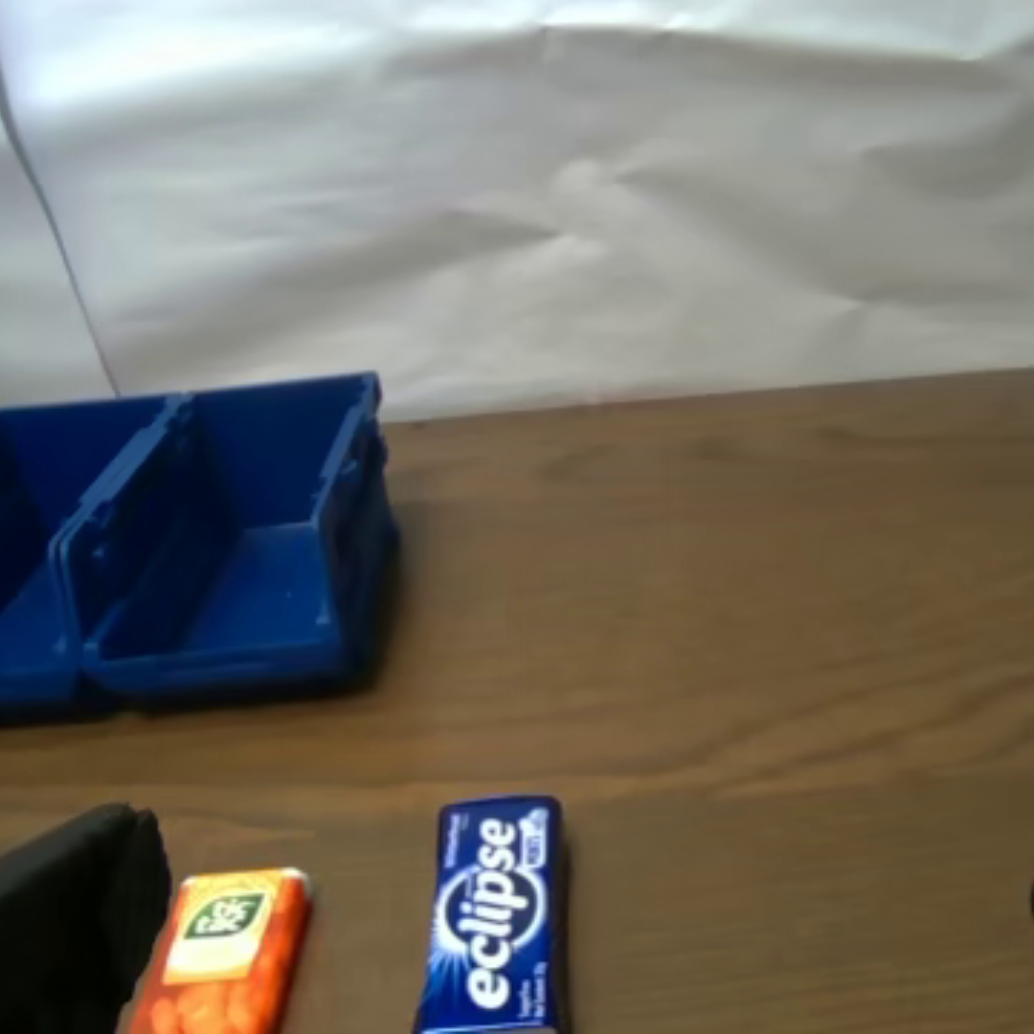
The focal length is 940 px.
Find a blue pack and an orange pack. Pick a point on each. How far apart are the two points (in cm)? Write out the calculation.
Blue pack: pixel (504, 863), depth ≈ 27.5 cm
Orange pack: pixel (222, 963), depth ≈ 26.0 cm
Difference in the image plane ≈ 8.0 cm
Depth difference = 27.5 − 26.0 = 1.5 cm
Straight-line distance = √(difference in the image plane² + depth difference²) = √(8.0² + 1.5²) = 8.1 cm
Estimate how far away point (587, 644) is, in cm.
40.1
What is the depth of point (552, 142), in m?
0.517
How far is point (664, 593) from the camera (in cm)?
42.8
